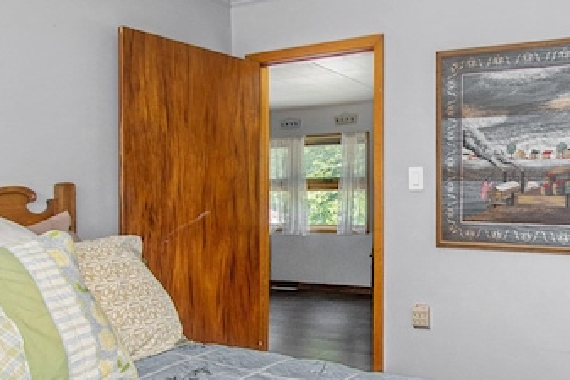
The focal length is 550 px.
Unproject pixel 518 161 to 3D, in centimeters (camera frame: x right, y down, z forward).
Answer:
(111, -14, 248)

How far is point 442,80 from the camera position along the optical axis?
2728 millimetres

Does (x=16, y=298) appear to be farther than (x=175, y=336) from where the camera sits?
No

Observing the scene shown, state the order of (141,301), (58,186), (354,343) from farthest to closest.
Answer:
1. (354,343)
2. (58,186)
3. (141,301)

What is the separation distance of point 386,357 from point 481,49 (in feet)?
5.47

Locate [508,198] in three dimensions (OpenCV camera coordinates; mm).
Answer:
(1072, 36, 2502)

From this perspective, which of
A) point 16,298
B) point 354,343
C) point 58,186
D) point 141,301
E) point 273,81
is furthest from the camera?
point 273,81

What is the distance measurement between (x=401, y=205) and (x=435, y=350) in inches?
31.0

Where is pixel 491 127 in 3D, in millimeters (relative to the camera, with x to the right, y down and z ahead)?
(1001, -306, 2564)

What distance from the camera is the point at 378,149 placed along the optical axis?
297 centimetres

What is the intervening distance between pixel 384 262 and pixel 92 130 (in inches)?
61.6

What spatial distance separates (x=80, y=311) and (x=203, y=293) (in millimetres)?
1463

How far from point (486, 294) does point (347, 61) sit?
9.46ft

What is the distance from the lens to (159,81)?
114 inches

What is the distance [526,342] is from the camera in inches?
95.8

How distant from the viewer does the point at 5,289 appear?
1545mm

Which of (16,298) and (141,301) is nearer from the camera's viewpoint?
(16,298)

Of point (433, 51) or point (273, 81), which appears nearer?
point (433, 51)

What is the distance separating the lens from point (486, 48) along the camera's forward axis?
2605 millimetres

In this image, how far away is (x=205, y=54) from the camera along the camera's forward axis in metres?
3.15

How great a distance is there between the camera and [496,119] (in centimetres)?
255

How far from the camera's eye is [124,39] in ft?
9.10

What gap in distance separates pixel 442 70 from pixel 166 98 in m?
1.39
